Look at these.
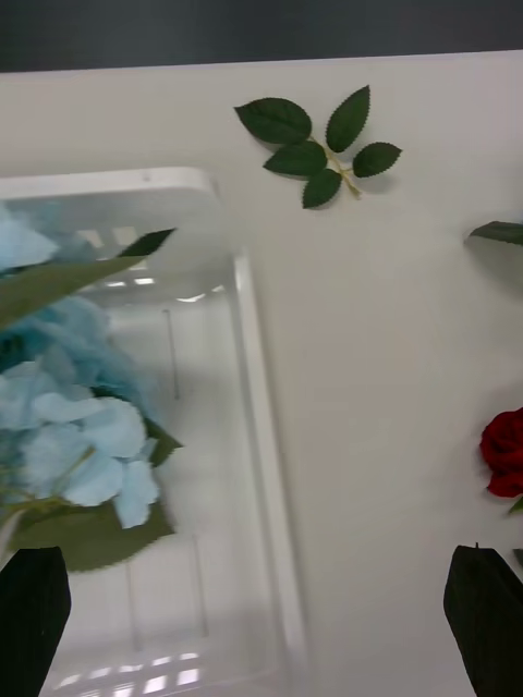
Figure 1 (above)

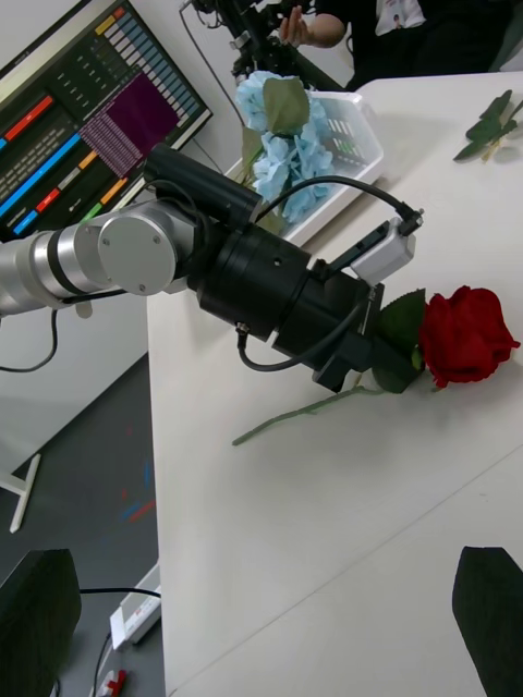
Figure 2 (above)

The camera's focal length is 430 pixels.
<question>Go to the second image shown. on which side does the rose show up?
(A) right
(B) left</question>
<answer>(A)</answer>
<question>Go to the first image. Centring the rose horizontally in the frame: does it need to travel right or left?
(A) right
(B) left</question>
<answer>(B)</answer>
